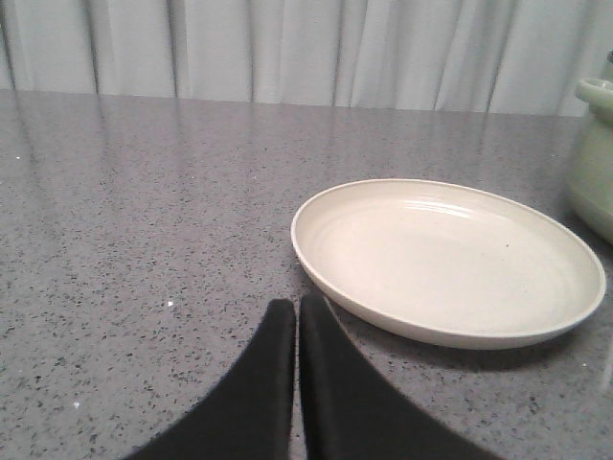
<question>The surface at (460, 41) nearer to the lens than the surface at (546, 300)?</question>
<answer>No.</answer>
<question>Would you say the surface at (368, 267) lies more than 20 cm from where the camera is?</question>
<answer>Yes.</answer>
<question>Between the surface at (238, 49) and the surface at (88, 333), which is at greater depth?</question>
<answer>The surface at (238, 49).</answer>
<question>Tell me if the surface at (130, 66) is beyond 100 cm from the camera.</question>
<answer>No.</answer>
